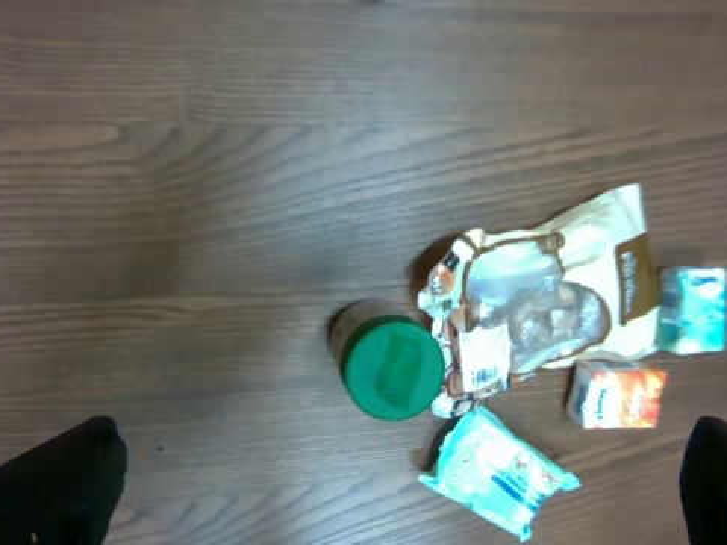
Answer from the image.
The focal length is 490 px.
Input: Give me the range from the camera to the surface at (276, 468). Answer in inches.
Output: ~15.4 inches
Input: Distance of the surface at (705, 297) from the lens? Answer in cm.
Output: ~40.9 centimeters
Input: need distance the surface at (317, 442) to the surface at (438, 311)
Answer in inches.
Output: ~5.7 inches
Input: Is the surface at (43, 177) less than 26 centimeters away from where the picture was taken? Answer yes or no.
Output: no
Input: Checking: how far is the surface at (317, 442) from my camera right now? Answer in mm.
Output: ~396 millimeters
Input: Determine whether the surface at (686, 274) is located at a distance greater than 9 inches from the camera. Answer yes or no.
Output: yes
